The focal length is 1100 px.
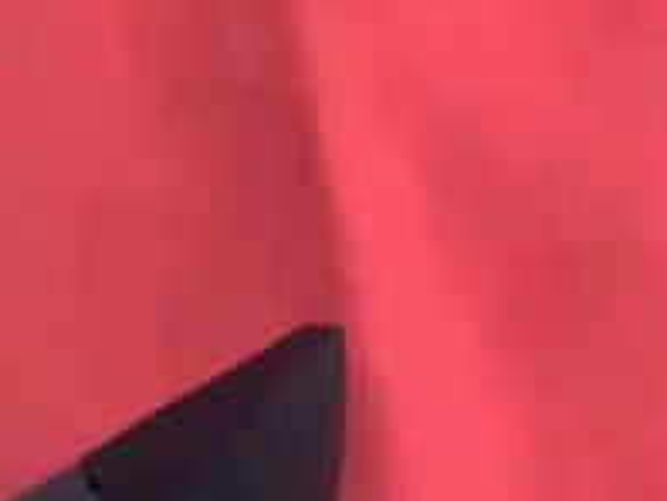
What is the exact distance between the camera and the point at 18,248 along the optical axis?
0.534 ft

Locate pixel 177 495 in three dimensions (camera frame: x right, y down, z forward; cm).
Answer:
(-0.9, 1.6, 7.3)

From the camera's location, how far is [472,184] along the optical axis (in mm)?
160

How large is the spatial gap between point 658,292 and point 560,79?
0.115ft

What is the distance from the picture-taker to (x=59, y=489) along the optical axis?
0.08 meters

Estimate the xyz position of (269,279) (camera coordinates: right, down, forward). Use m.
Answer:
(-0.008, 0.004, 0.161)

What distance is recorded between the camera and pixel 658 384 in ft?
0.52

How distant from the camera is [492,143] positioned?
0.16 meters

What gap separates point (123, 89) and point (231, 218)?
0.02 metres

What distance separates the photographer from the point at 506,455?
0.16m

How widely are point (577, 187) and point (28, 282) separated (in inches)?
3.09

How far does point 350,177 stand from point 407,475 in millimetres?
44

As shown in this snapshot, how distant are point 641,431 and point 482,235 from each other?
0.123 feet

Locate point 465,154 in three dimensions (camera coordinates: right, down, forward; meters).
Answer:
(0.020, -0.014, 0.161)

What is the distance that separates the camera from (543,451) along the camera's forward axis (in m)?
0.16

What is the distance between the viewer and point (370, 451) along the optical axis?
0.524 ft

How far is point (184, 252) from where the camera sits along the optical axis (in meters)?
0.16

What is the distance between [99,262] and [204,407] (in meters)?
0.08
